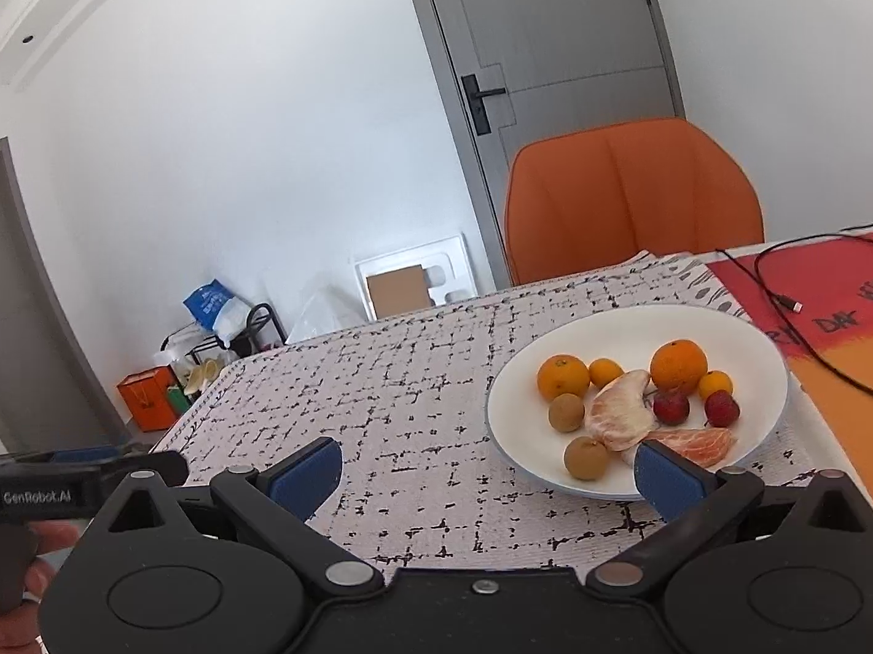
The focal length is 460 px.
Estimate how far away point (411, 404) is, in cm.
40.1
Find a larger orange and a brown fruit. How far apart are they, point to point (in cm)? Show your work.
Larger orange: pixel (679, 365), depth ≈ 29.9 cm
Brown fruit: pixel (566, 412), depth ≈ 30.9 cm
Difference across the image ≈ 8.5 cm
Depth difference = 30.9 - 29.9 = 1.0 cm
Distance = sqrt(difference across the image^2 + depth difference^2) = sqrt(8.5^2 + 1.0^2) = 8.6 cm
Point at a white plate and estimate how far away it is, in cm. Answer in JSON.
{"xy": [627, 338], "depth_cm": 36.7}
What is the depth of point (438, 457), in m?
0.334
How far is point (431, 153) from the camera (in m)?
1.651
